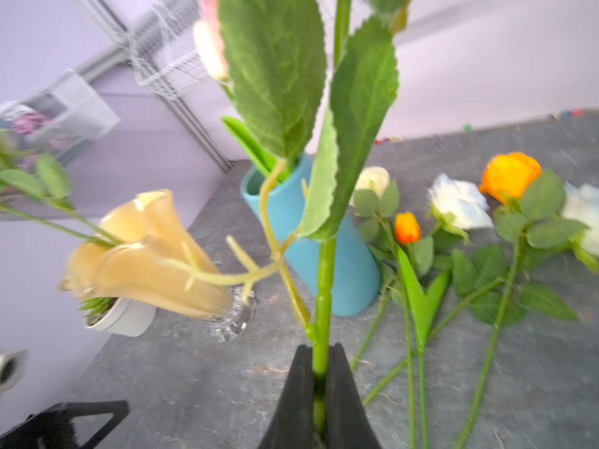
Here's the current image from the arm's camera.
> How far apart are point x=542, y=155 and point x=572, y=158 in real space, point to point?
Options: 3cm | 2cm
3cm
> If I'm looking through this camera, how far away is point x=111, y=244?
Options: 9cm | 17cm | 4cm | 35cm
35cm
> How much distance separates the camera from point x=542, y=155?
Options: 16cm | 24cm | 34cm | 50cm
34cm
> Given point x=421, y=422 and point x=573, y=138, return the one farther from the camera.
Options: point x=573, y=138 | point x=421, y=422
point x=573, y=138
